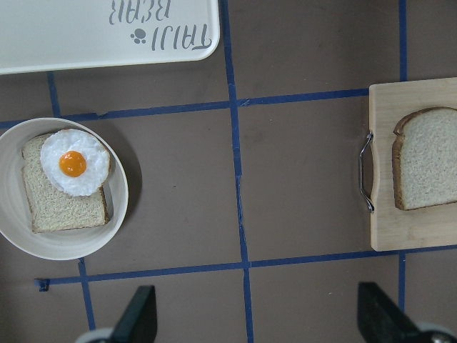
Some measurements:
hey, could you tell me where the bread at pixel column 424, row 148 is compared to the gripper's fingertips? i'd like x, y, z in centimetres, with the camera's axes being x right, y down, z forward.
Answer: (25.1, -8.9, 28.8)
